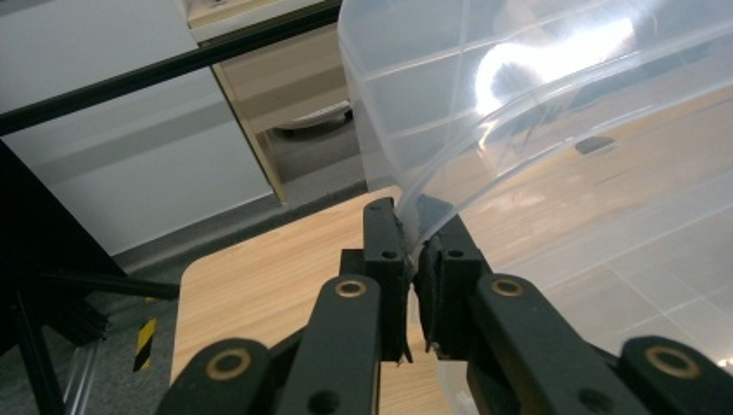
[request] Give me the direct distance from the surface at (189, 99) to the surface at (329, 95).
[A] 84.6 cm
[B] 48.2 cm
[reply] B
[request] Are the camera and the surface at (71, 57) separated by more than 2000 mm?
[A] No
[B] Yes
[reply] A
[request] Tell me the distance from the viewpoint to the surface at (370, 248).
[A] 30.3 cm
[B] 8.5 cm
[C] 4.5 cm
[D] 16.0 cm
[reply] B
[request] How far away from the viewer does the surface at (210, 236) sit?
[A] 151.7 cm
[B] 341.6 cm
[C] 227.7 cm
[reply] A
